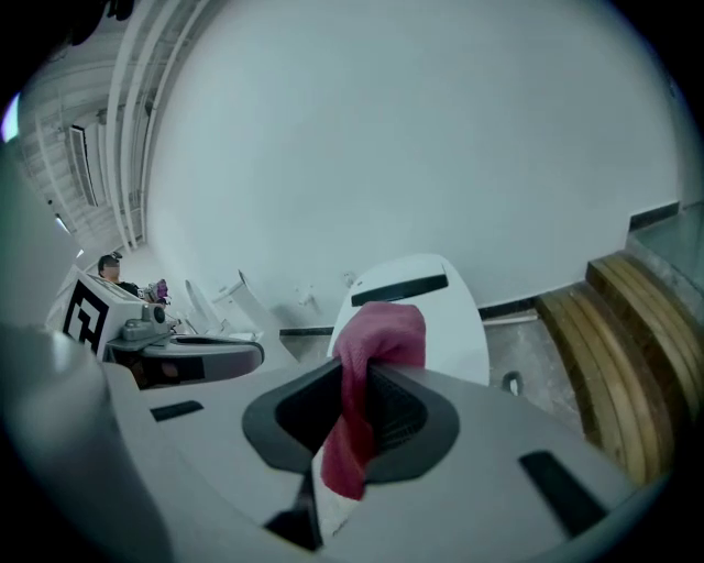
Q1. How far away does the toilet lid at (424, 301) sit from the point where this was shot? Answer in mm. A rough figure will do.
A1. 404

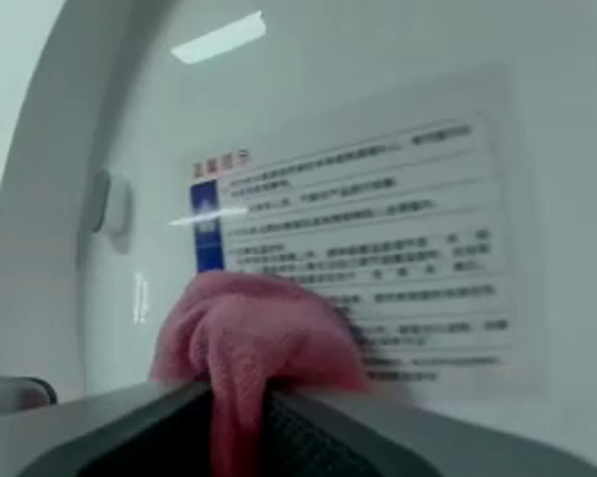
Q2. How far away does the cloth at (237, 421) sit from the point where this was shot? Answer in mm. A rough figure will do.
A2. 96

